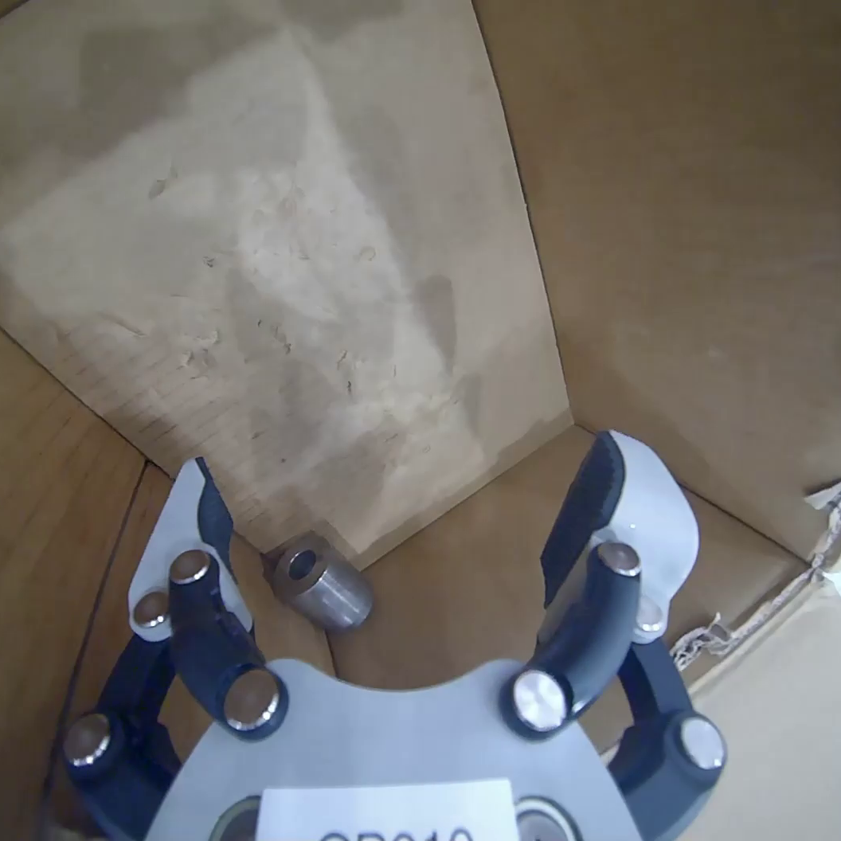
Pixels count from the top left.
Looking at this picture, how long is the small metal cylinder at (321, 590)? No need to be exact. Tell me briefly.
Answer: Tip to tip, the small metal cylinder at (321, 590) measures about 7 centimeters.
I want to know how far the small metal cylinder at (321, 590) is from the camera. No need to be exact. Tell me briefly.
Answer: The depth of the small metal cylinder at (321, 590) is 22 centimeters.
